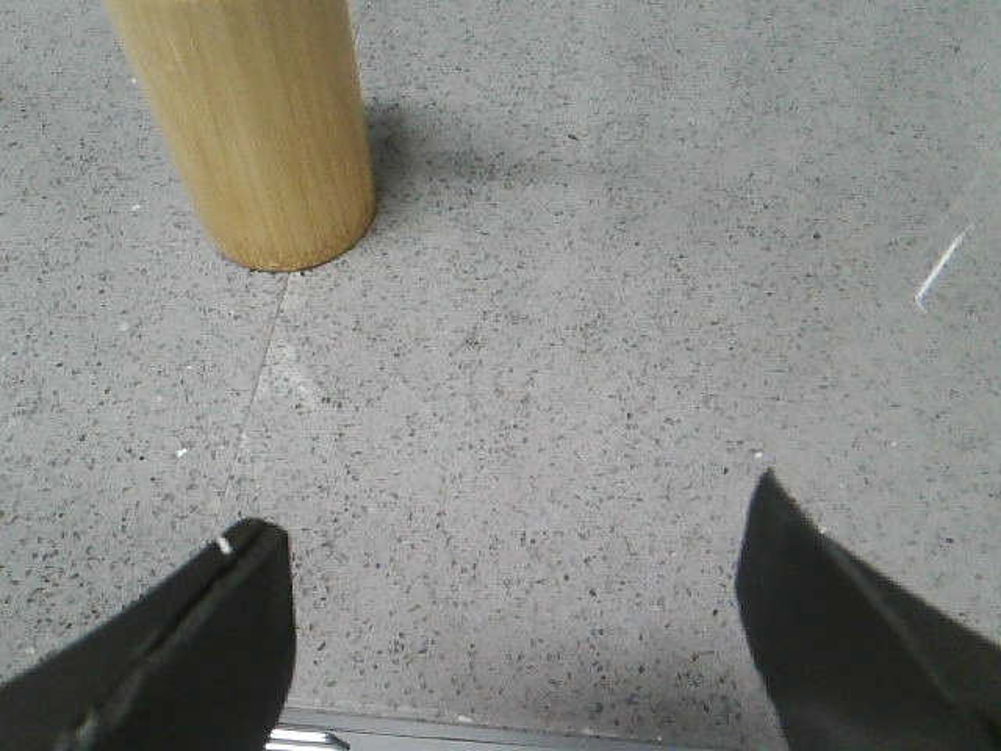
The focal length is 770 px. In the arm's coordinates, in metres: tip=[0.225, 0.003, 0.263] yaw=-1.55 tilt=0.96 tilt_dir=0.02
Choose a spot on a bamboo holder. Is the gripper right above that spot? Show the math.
Bamboo holder: at (247, 82)
Going straight down, the gripper lands at: (520, 736)
Gap right in the image: about -0.086 m
Gap up in the image: about 0.185 m
Image right, in the arm's axes = (cos(yaw), sin(yaw)) = (cos(-1.55), sin(-1.55)) = (0.021, -1.000)
Image up, in the arm's axes = (-sin(yaw), cos(yaw)) = (1.000, 0.021)
Move = gap right * image right + gap up * image up = -0.086 * (0.021, -1.000) + 0.185 * (1.000, 0.021) = (0.183, 0.090) m
Goal = tip + move = (0.225, 0.003) + (0.183, 0.090) = (0.408, 0.093) m
Distance to move = sqrt(0.183^2 + 0.090^2) = 0.204 m
Lined up (within 0.02 m)? 0.204 >= 0.02, so no
